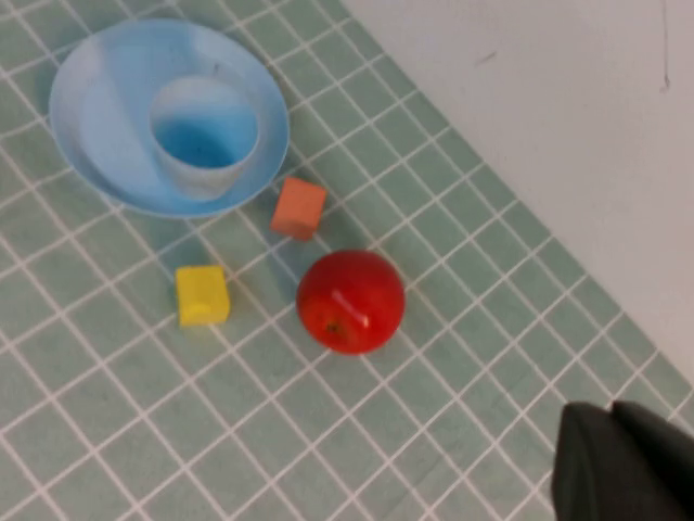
[request] What is the depth value of the spot at pixel [318, 238]? (Unit: millimetres) Number only.
[reply] 566
[request] The plate near [92, 97] — depth? (Unit: millimetres) Number only.
[reply] 547
[request] the spot at pixel [691, 246] or the spot at pixel [513, 157] nearer to camera
[reply] spot at pixel [691, 246]
[request] Which is farther from the spot the photo was taken from, the spot at pixel [452, 54] or the spot at pixel [139, 240]?
[reply] spot at pixel [452, 54]
[request] Estimate how far from the lens the cup near [204, 135] is. (Unit: millimetres) Number only.
[reply] 563
[request] What distance separates the spot at pixel [531, 317] from the camera? (Unit: millimetres) Number only.
[reply] 603
